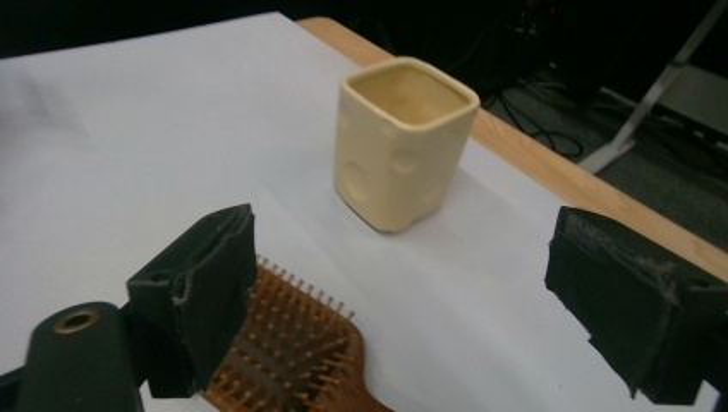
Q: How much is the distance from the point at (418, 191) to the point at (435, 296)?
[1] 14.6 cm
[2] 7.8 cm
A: [2]
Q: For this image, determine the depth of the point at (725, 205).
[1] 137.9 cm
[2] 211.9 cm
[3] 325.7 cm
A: [1]
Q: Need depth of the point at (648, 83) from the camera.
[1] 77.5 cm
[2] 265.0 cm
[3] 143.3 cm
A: [3]
